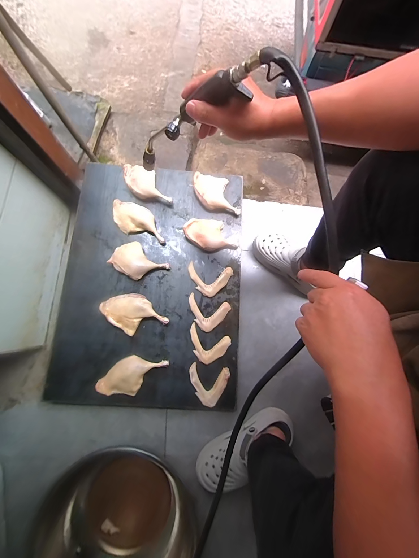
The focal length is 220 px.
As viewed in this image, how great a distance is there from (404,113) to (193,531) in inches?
32.04

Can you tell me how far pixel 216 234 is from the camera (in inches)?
24.78

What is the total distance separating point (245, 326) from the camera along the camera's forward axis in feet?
2.186

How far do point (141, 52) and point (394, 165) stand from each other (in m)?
2.091

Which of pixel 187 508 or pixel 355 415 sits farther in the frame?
pixel 187 508

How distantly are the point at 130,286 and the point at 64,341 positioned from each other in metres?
0.226

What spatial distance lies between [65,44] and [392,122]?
7.635ft

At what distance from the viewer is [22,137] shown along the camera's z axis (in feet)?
1.497

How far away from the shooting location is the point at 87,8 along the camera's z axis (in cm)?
162.4

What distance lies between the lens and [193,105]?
0.987 feet

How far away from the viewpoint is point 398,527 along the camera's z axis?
0.140m

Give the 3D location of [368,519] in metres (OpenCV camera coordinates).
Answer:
(0.109, 0.165, 0.148)

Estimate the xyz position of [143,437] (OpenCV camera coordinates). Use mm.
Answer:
(-179, 432, 586)

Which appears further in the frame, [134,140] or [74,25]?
[74,25]

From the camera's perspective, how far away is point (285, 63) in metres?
0.221

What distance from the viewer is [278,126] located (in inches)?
11.82

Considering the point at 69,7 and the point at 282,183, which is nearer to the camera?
the point at 282,183

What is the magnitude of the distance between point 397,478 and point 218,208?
624 mm

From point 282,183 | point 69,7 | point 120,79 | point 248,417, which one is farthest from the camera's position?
point 69,7

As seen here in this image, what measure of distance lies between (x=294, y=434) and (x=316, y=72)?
4.533ft

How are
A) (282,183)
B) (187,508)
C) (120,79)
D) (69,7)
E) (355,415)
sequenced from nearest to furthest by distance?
(355,415) → (187,508) → (282,183) → (120,79) → (69,7)

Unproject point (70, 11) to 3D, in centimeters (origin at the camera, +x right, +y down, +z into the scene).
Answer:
(-103.6, -200.6, 161.4)

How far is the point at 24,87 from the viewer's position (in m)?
0.825
